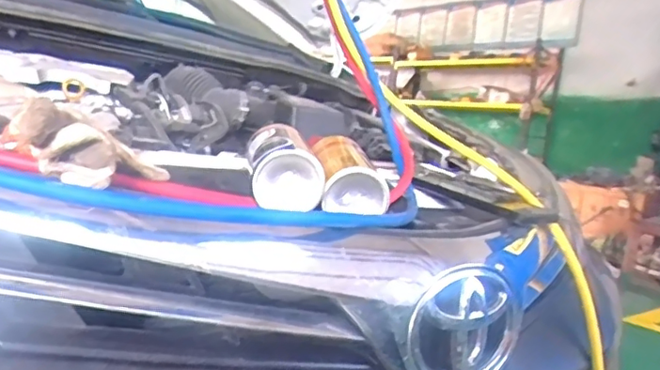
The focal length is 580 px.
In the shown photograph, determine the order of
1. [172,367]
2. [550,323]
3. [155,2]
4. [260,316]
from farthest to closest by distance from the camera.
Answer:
1. [155,2]
2. [550,323]
3. [260,316]
4. [172,367]

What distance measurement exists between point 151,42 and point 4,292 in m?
0.908

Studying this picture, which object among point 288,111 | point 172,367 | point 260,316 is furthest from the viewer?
point 288,111

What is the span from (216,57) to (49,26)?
0.318 m

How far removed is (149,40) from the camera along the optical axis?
1150 millimetres

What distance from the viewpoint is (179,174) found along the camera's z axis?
0.509m

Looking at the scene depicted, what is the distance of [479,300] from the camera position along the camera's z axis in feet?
1.540

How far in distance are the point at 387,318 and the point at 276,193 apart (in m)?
0.127

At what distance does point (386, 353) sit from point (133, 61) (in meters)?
0.938

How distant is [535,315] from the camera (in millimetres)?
634

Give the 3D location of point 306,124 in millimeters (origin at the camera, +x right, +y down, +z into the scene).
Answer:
(-46, -117, 1125)

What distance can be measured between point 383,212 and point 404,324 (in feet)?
0.332

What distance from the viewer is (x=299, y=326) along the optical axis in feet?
1.331

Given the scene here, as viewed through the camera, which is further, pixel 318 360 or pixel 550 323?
pixel 550 323

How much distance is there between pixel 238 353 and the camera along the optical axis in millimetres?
382

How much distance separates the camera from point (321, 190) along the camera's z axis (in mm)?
462

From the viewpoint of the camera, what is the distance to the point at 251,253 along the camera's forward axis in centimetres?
44.3

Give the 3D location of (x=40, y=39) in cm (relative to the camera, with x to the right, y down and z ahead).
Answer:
(-51.0, -25.6, 103.0)

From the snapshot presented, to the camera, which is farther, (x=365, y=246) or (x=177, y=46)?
(x=177, y=46)

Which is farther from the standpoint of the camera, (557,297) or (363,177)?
(557,297)

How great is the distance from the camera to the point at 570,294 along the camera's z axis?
662 mm

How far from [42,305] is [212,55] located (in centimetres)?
92.7

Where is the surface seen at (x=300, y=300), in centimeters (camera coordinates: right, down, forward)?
(-2.1, 8.0, 40.5)
